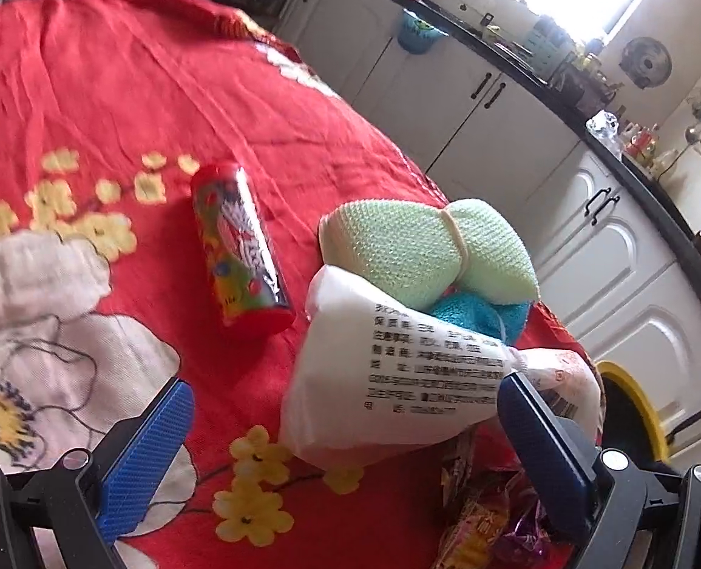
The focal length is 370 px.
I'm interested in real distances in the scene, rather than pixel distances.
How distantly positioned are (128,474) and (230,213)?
12.3cm

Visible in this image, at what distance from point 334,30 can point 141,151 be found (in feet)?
4.47

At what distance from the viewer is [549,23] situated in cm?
132.4

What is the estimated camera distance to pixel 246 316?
0.464ft

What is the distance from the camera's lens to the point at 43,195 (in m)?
0.13

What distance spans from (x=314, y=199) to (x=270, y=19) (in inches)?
52.01

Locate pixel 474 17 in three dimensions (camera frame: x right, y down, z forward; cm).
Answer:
(62.7, -131.9, 143.3)

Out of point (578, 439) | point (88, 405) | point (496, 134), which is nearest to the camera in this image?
point (578, 439)

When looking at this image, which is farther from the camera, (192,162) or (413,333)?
(192,162)

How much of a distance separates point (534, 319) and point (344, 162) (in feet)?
0.69

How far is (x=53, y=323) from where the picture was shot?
0.11 meters

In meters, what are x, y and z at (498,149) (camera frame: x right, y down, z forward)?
(0.594, -0.537, 1.345)

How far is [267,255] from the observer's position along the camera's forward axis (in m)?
0.16

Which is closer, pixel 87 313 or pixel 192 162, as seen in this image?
pixel 87 313

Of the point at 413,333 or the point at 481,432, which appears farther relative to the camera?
the point at 481,432

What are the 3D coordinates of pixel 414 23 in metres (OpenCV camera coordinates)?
(0.224, -0.885, 1.031)

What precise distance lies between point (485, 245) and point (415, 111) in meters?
1.33

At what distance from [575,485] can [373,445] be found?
0.07 metres

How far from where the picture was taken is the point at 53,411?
0.09 m

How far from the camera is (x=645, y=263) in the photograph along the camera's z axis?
679mm

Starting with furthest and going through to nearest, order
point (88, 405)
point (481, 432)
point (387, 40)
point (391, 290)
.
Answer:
point (387, 40) → point (391, 290) → point (481, 432) → point (88, 405)

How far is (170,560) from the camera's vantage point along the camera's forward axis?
87mm

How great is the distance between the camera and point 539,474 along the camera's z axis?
7.8 centimetres
